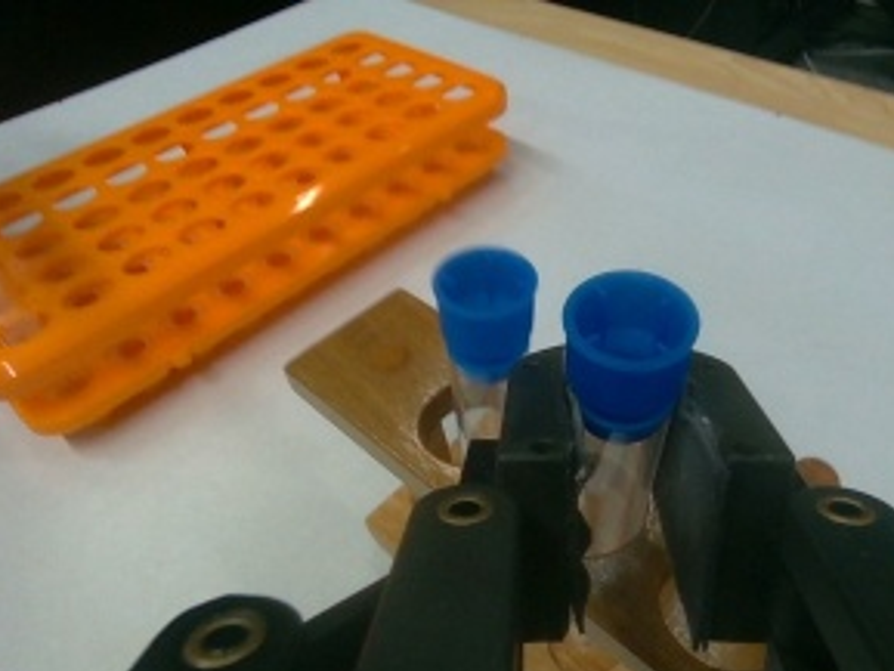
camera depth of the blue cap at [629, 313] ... 7.1 centimeters
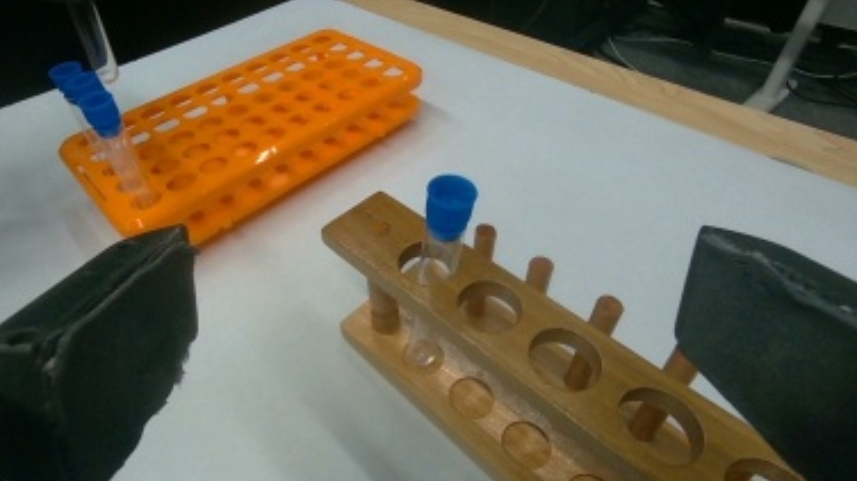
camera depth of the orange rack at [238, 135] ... 33.9 centimeters
